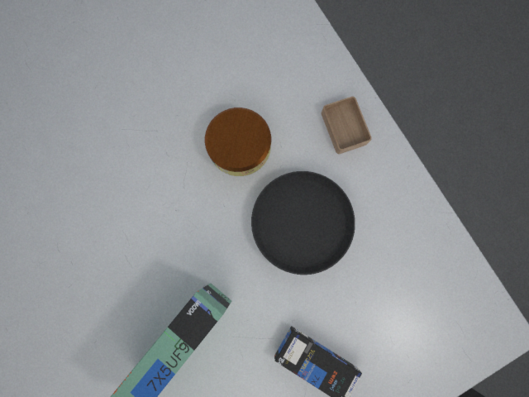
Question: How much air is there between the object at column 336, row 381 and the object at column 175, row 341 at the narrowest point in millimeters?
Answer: 80 millimetres.

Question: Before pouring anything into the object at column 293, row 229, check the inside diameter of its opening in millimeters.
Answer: 127 millimetres.

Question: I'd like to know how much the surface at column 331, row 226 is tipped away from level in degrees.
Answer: 0 degrees.

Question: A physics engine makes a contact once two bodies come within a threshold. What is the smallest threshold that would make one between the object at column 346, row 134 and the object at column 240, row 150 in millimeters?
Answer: 78 millimetres.

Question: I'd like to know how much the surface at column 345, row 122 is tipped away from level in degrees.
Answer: 0 degrees.

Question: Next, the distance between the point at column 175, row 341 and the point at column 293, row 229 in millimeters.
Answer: 194 millimetres.

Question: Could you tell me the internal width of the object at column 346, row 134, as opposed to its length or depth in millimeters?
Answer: 43 millimetres.

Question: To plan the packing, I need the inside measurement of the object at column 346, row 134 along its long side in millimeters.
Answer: 62 millimetres.

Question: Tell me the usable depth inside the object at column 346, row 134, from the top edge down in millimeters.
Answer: 16 millimetres.

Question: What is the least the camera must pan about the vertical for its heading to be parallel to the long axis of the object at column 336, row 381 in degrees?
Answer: 59 degrees.

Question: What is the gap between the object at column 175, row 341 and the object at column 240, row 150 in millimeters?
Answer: 142 millimetres.

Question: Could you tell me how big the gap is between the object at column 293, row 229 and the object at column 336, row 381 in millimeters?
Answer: 65 millimetres.

